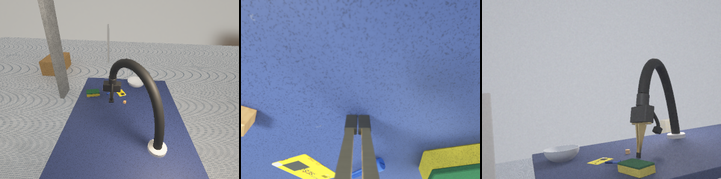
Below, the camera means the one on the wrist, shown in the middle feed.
how far is the card off the gripper centerline, left or right in mm? left by 75 millimetres
how far is the bolt off the gripper centerline, left or right in mm? right by 27 millimetres
how far is the sponge @ (451, 162) off the gripper centerline, left or right in mm? right by 110 millimetres
Tell me whether the jaws would still fall short of the card once pushed 14 millimetres along their axis. yes
